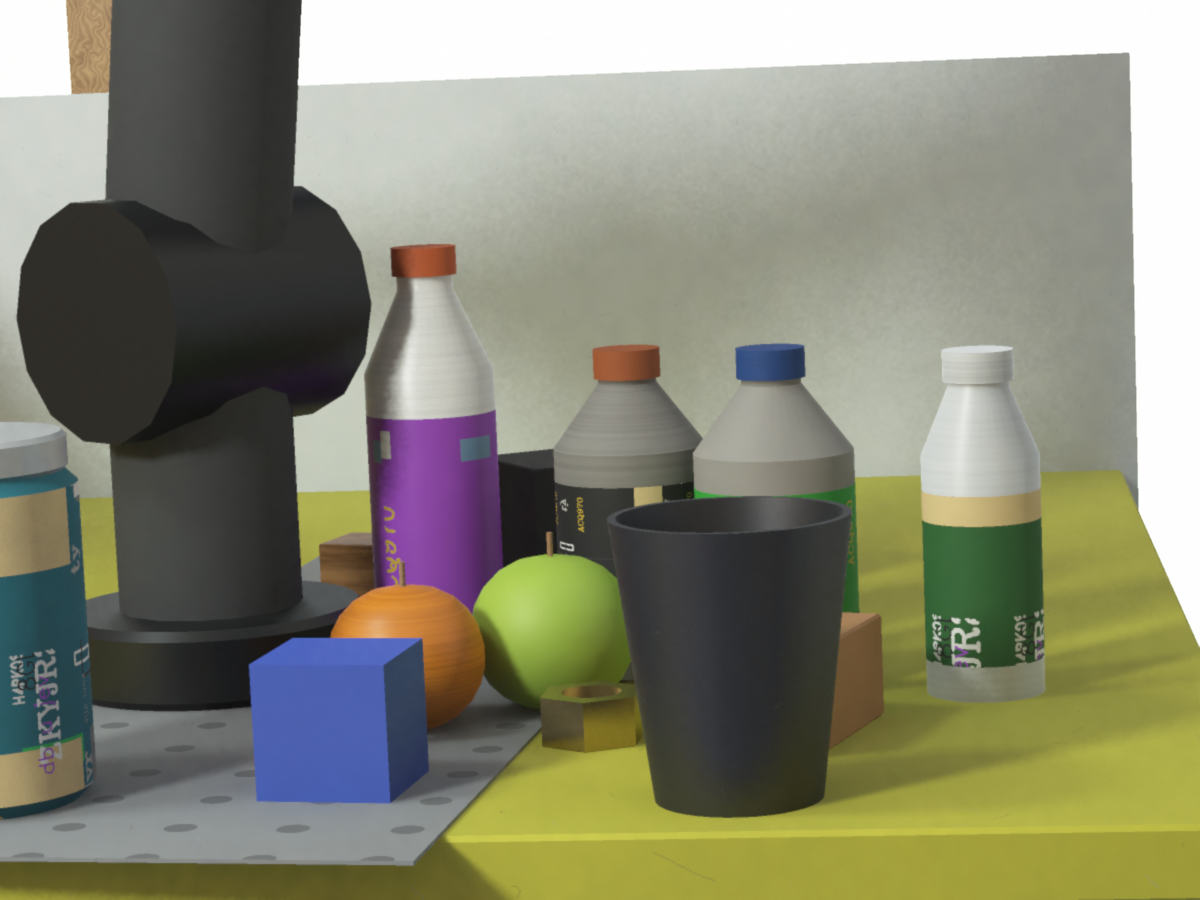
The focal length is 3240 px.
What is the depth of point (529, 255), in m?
2.045
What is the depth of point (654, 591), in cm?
117.5
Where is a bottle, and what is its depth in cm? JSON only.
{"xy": [982, 536], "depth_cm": 135.4}
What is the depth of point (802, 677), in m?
1.180
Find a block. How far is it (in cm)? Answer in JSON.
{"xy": [339, 720], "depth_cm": 122.2}
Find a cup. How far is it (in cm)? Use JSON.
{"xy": [734, 646], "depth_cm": 116.8}
